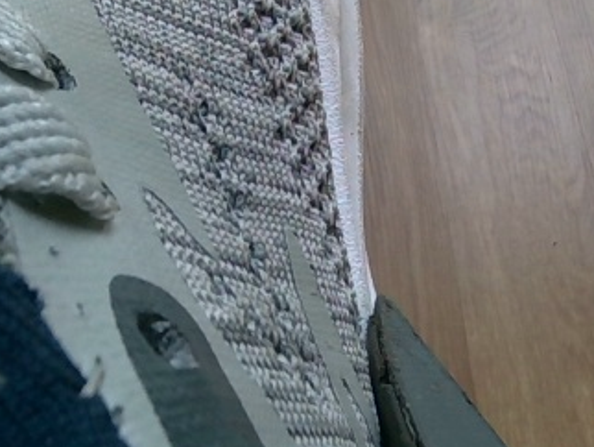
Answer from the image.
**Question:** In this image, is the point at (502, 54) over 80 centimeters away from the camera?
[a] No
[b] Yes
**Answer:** [a]

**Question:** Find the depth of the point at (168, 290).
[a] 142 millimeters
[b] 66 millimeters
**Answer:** [b]

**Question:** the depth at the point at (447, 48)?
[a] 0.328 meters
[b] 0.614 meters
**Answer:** [b]

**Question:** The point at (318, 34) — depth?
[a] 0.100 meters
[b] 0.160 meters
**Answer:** [a]

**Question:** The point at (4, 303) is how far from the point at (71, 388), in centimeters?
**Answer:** 1.1 centimeters.

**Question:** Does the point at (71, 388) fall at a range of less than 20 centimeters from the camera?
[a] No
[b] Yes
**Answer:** [b]

